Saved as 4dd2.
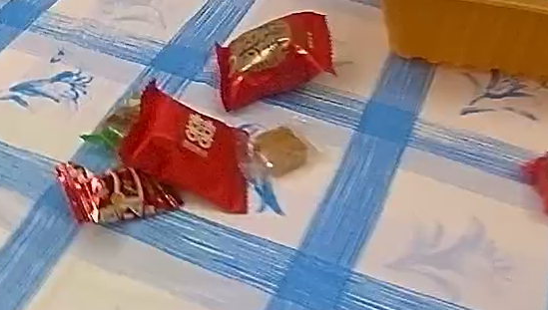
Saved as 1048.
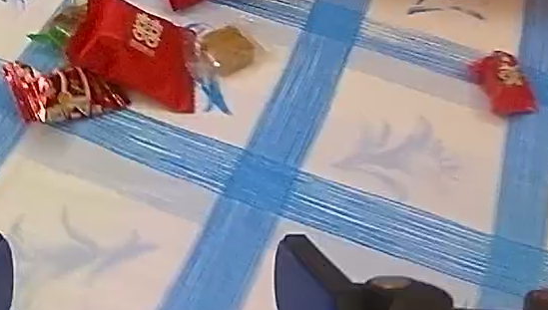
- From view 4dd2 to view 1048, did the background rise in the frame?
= yes
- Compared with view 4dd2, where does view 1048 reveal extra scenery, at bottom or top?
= bottom
